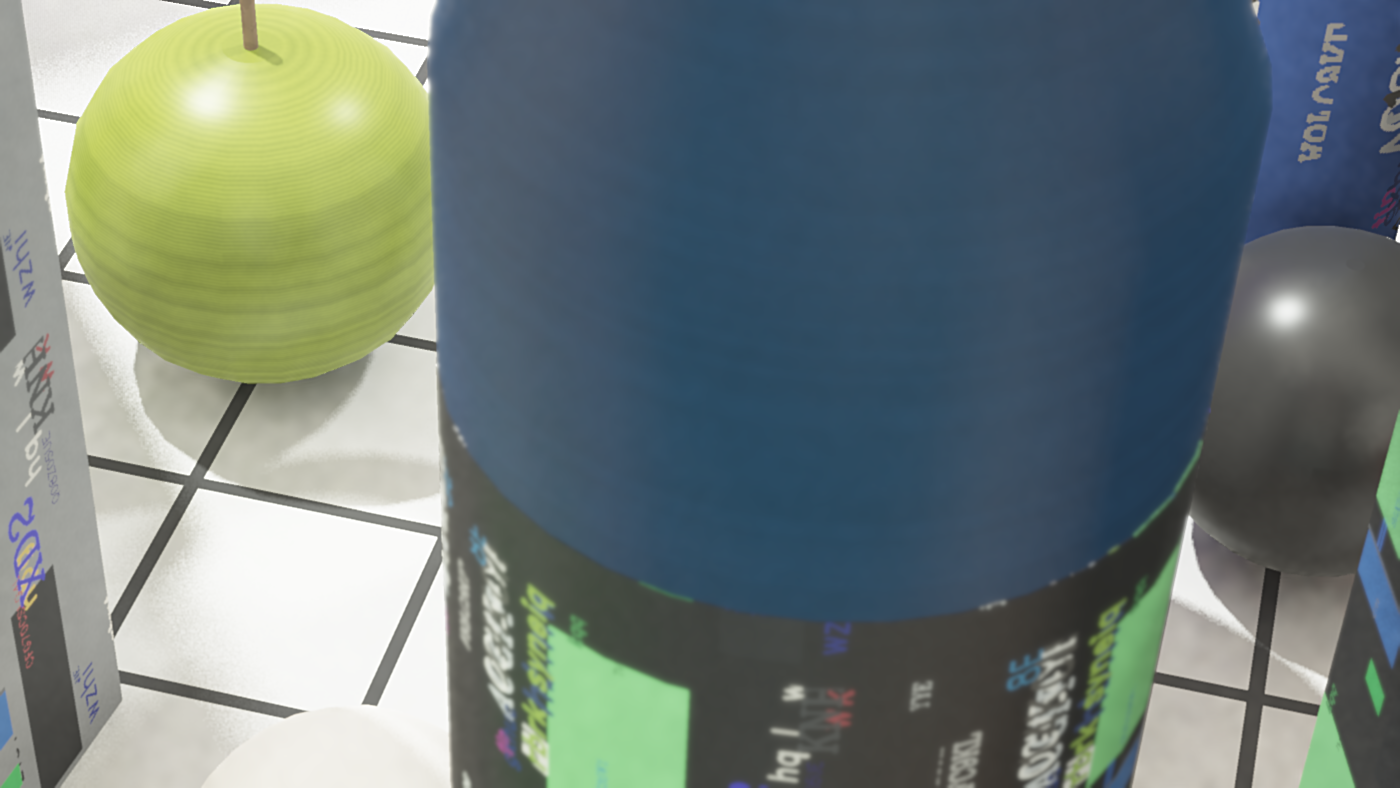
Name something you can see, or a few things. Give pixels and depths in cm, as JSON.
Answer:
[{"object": "ball", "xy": [1303, 400], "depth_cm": 43.6}]

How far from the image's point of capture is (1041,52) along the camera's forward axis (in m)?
0.225

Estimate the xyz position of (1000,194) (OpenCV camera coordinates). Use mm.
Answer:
(24, -16, 228)

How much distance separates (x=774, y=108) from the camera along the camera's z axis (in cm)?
22.5

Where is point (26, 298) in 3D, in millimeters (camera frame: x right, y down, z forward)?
(-89, -13, 378)

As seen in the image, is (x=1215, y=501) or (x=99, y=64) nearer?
(x=1215, y=501)

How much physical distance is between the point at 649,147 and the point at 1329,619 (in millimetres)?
265

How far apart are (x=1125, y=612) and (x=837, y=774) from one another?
0.032 metres

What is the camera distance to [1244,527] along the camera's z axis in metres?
0.449

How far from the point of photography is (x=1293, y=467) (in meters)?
0.438

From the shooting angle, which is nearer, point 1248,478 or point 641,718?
point 641,718

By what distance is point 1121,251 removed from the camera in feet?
0.768

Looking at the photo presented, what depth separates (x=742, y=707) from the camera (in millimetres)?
261

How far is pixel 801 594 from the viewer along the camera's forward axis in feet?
0.823

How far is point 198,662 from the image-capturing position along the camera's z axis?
44.9 cm

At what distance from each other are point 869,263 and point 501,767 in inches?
3.37

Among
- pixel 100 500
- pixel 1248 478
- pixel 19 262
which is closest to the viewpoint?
pixel 19 262

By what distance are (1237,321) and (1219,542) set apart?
42 millimetres
